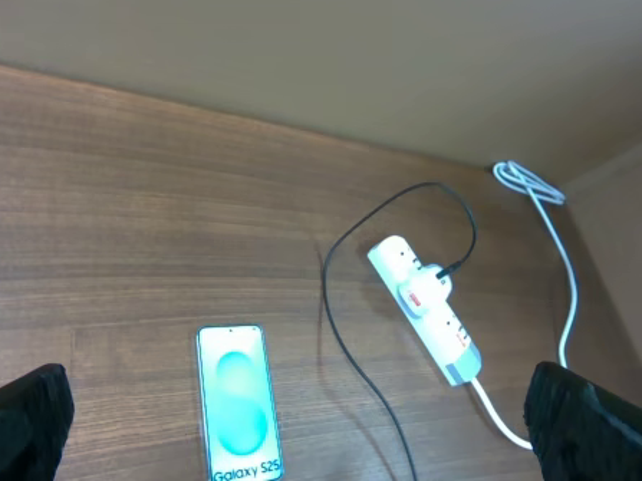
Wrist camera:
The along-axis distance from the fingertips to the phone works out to 25 centimetres.
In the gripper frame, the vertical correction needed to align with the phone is 27 centimetres down.
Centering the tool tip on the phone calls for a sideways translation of 6 centimetres to the left.
